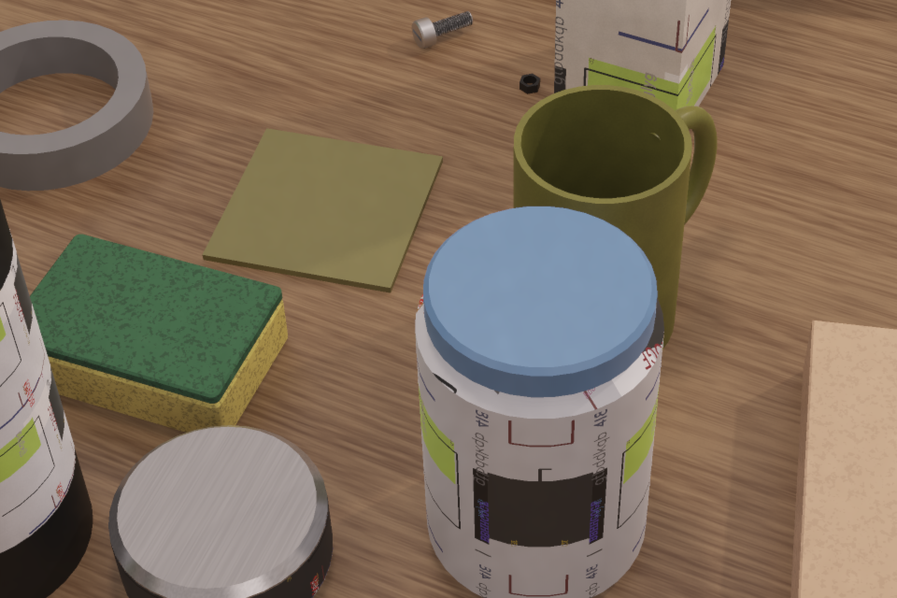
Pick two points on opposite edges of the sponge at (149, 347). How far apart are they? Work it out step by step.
Physical size: about 7.3 cm
Edge pixels: (132, 415), (174, 258)
Size in the image = sqrt((174 - 132)^2 + (415 - 258)^2) = 163 px
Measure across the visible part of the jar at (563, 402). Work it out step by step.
Physical size: about 8.4 cm
Edge pixels: (420, 402), (657, 402)
Size in the image = 657 - 420 = 237 px
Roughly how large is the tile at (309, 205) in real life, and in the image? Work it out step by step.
Physical size: about 9.2 cm
Edge pixels: (233, 192), (417, 224)
Size in the image = sqrt((417 - 233)^2 + (224 - 192)^2) = 187 px
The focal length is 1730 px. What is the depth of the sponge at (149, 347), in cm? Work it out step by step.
Depth = focal length * physical size / size in the image = 1730 * 7.3 / 163 = 77.5 cm
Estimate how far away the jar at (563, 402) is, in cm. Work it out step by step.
Depth = focal length * physical size / size in the image = 1730 * 8.4 / 237 = 61.3 cm
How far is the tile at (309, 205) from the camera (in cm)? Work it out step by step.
Depth = focal length * physical size / size in the image = 1730 * 9.2 / 187 = 85.1 cm
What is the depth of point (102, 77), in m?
0.898
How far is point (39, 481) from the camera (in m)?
0.644
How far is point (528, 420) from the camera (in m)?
0.582
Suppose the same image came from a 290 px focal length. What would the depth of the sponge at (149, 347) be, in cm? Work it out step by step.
Depth = focal length * physical size / size in the image = 290 * 7.3 / 163 = 13.0 cm
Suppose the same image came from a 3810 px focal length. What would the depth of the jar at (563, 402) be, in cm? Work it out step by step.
Depth = focal length * physical size / size in the image = 3810 * 8.4 / 237 = 135.0 cm
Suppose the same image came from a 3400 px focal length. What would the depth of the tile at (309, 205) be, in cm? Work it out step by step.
Depth = focal length * physical size / size in the image = 3400 * 9.2 / 187 = 167.3 cm
